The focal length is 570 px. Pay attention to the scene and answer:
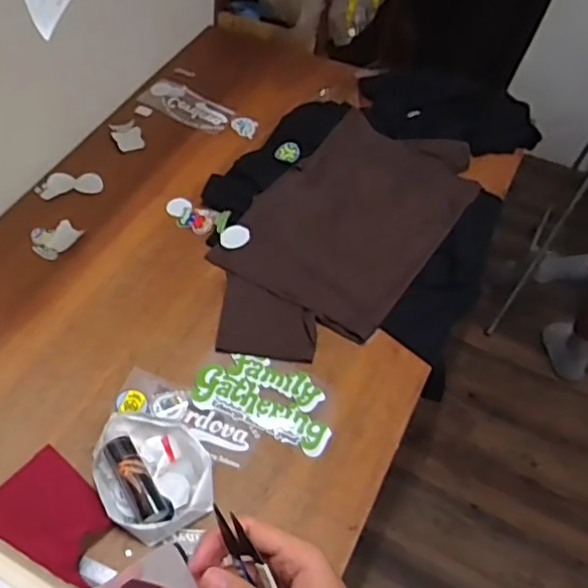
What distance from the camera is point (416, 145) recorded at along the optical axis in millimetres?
1435

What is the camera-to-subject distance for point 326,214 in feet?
4.082

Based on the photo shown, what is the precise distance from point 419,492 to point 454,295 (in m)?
0.826

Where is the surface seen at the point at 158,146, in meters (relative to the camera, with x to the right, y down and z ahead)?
(-0.331, -0.337, 1.372)

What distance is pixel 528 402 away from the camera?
209.2 centimetres

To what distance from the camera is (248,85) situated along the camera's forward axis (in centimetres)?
157.4

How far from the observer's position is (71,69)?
125.2cm

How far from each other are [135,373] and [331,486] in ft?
1.221

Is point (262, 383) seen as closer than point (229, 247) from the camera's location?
Yes

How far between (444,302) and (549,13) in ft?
6.092

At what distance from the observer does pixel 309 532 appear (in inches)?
32.96

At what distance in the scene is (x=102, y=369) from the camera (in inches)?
37.04

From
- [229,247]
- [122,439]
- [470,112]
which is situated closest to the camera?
[122,439]

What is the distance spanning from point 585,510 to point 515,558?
0.979ft

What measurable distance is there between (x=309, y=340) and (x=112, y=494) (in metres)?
0.442

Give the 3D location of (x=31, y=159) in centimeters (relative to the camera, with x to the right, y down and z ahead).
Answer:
(-56.3, -28.2, 117.7)

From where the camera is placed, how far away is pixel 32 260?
3.542 feet

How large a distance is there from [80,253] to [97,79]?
0.469 meters

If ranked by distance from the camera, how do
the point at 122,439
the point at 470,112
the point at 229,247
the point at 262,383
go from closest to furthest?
the point at 122,439 < the point at 262,383 < the point at 229,247 < the point at 470,112

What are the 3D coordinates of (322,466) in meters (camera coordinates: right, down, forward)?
(0.038, 0.277, 0.901)

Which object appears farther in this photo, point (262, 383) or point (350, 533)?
point (262, 383)

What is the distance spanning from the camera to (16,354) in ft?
3.057
